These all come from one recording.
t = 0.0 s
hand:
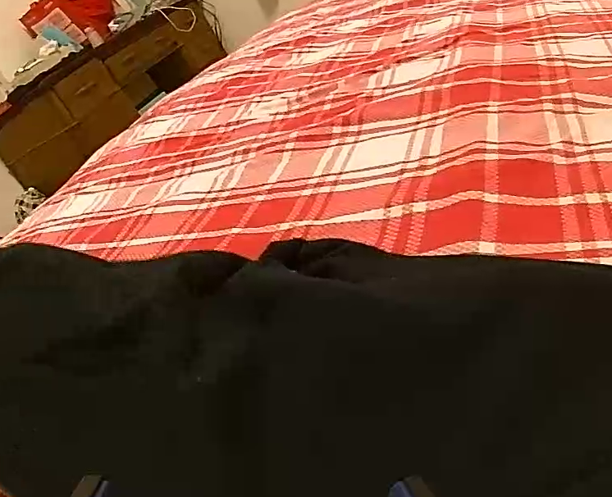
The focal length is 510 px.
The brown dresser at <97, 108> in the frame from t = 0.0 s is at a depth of 1.784 m.
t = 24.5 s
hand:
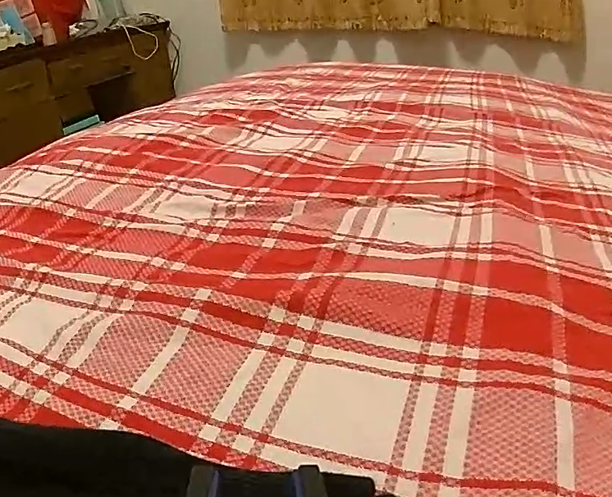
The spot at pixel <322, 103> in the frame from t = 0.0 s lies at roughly 0.468 m from the camera.
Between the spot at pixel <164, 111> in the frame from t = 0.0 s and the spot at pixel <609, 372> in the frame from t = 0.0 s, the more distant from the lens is the spot at pixel <164, 111> in the frame from t = 0.0 s.
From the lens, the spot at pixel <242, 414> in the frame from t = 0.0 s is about 0.169 m away.
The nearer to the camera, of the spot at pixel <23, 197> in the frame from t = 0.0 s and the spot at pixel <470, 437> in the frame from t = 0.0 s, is the spot at pixel <470, 437> in the frame from t = 0.0 s.
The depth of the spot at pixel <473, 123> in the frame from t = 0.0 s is 0.309 m.
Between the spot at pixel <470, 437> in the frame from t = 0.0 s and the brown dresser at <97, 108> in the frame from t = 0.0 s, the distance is 1.947 m.
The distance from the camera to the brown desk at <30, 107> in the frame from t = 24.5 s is 1.536 m.
